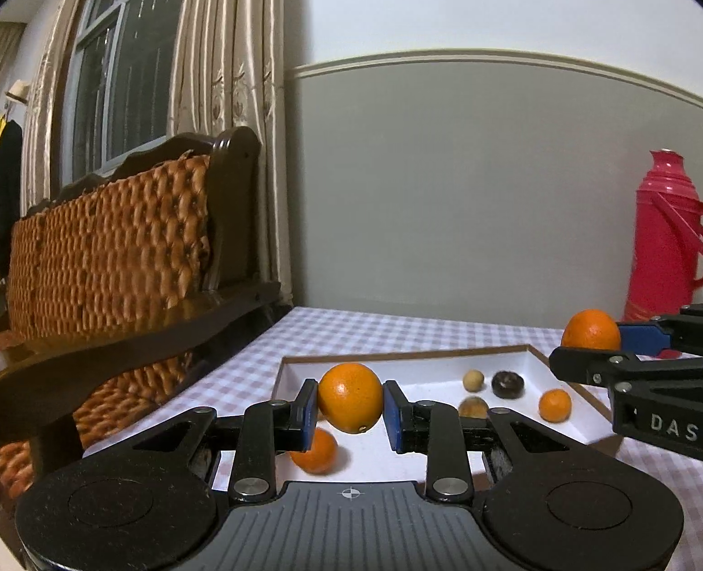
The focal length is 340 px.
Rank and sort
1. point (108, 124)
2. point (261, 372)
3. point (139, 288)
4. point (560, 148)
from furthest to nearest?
point (108, 124), point (139, 288), point (560, 148), point (261, 372)

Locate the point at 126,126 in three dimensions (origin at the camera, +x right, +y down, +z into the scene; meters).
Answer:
(-0.958, -0.700, 1.099)

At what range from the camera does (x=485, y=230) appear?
62.7cm

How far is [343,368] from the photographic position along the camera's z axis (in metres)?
0.14

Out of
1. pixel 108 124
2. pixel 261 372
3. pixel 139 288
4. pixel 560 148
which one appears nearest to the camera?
pixel 261 372

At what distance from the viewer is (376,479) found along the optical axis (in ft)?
0.83

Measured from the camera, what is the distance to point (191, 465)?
6.4 centimetres

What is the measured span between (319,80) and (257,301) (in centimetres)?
50.5

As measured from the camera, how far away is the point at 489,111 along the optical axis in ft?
1.87

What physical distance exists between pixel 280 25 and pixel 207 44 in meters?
0.19

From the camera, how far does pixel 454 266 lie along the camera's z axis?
2.176 feet

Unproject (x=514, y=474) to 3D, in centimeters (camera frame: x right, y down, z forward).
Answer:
(3.5, 3.9, 5.8)

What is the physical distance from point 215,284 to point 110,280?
341 millimetres

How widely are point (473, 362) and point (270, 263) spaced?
1.601 ft

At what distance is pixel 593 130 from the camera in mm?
500

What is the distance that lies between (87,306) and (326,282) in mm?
654

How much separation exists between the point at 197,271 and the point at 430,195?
474 millimetres

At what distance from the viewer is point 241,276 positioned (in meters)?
0.67

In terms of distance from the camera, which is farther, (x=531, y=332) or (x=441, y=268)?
(x=441, y=268)

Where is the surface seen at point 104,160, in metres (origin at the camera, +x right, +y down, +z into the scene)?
(-1.015, -0.534, 1.057)

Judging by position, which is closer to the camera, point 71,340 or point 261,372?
point 71,340

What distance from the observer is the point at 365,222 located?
0.70 m

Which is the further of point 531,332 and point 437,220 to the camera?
point 437,220
